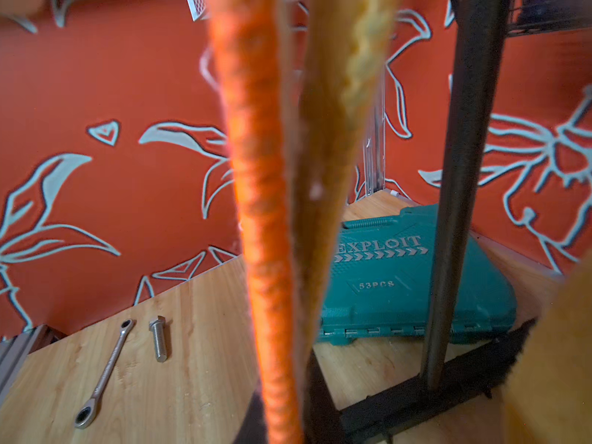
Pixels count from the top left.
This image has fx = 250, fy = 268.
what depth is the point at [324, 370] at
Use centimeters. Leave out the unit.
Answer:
28.5
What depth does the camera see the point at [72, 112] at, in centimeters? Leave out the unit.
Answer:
34.6
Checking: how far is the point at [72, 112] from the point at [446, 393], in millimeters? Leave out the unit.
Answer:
556
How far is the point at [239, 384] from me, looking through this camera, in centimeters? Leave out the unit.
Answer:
29.2
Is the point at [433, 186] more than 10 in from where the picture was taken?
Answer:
Yep
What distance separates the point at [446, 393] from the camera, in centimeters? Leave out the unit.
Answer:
23.4
